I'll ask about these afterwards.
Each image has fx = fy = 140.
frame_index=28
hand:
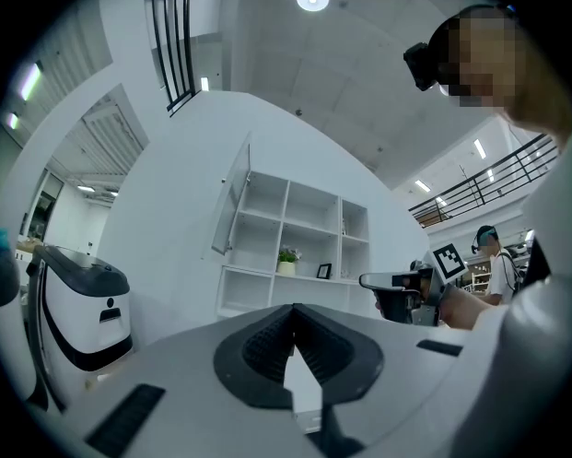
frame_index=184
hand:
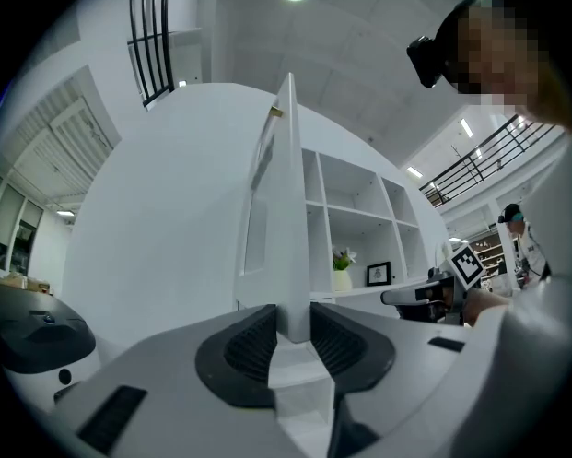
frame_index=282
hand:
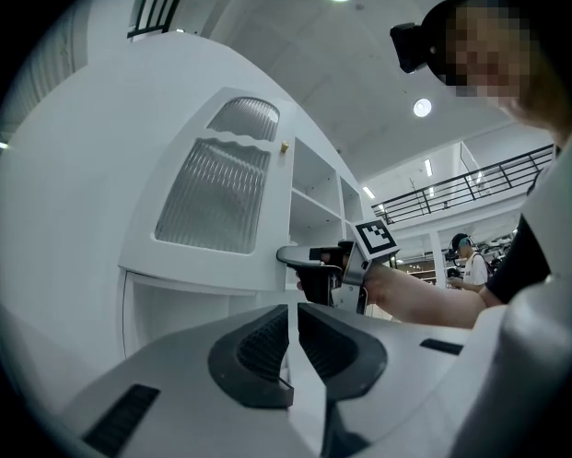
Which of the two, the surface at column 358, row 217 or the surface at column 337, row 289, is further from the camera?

The surface at column 358, row 217 is farther.

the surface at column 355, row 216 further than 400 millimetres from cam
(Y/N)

Y.

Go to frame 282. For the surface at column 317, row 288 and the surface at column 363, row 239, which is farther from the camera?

My answer is the surface at column 317, row 288.

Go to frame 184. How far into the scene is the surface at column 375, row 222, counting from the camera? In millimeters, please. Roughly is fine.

I'd estimate 618 millimetres.

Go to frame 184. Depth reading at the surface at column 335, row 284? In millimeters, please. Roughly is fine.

Somewhere near 490 millimetres.

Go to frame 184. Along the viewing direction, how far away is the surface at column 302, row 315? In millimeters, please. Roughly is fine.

Estimated at 93 millimetres.

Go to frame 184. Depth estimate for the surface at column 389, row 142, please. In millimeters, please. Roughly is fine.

The depth is 3728 millimetres.

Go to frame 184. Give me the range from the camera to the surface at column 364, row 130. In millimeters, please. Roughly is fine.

It's about 3698 millimetres away.

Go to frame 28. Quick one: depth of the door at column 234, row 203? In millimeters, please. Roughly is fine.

That's 684 millimetres.

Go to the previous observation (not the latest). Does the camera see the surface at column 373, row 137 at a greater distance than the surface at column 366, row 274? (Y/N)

Y.

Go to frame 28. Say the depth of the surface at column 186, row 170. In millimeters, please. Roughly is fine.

I'd say 1030 millimetres.

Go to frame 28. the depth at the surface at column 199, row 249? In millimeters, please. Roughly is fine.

That's 884 millimetres.

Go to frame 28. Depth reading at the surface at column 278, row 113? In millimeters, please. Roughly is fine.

Close to 1582 millimetres.

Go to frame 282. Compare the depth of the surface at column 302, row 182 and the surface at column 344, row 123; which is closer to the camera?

I'd say the surface at column 302, row 182.

